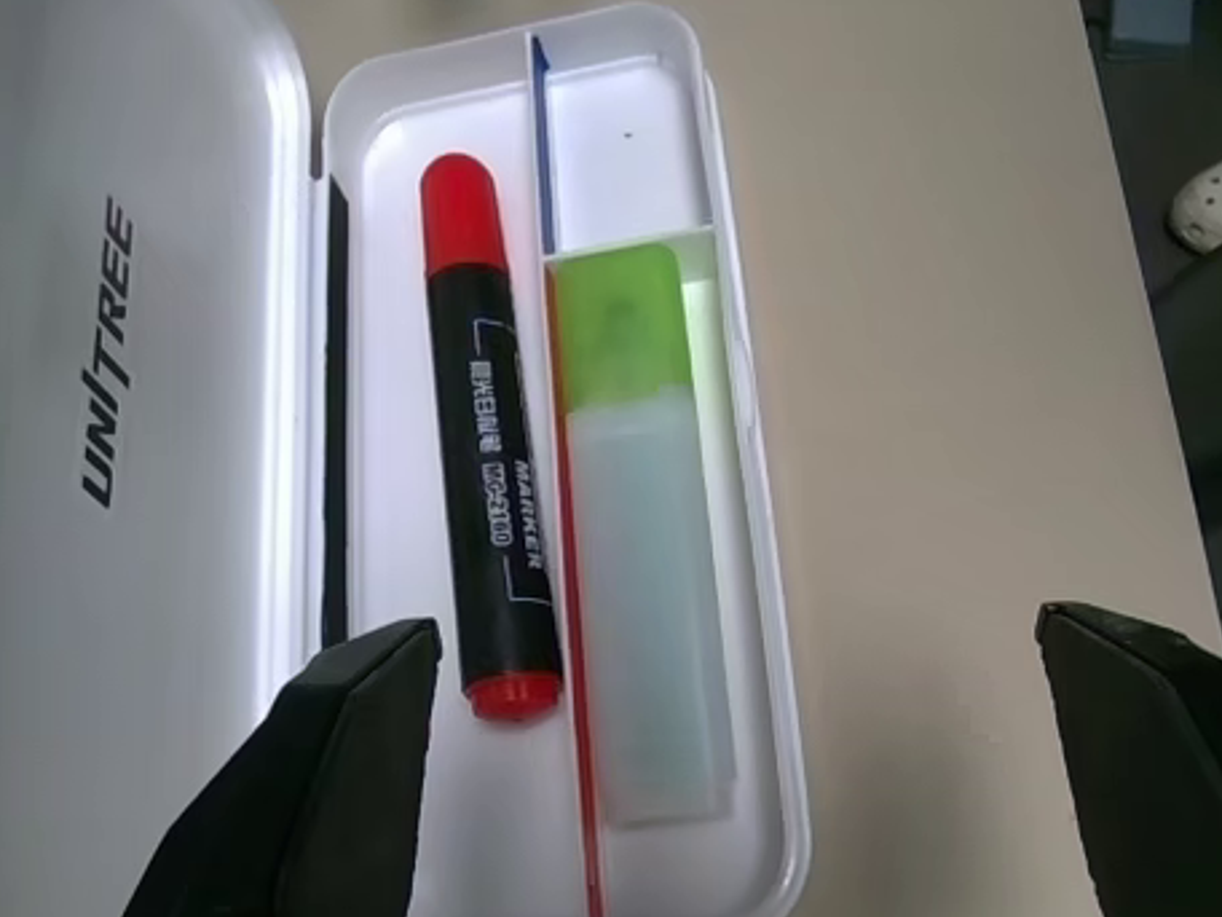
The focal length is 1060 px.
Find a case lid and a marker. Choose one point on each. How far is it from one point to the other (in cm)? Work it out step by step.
Case lid: pixel (73, 599), depth ≈ 14.8 cm
Marker: pixel (507, 631), depth ≈ 19.0 cm
Difference across the image ≈ 5.6 cm
Depth difference = 19.0 − 14.8 = 4.2 cm
Straight-line distance = √(difference across the image² + depth difference²) = √(5.6² + 4.2²) = 7.0 cm
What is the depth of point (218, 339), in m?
0.195
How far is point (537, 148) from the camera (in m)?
0.227
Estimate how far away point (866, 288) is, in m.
0.215
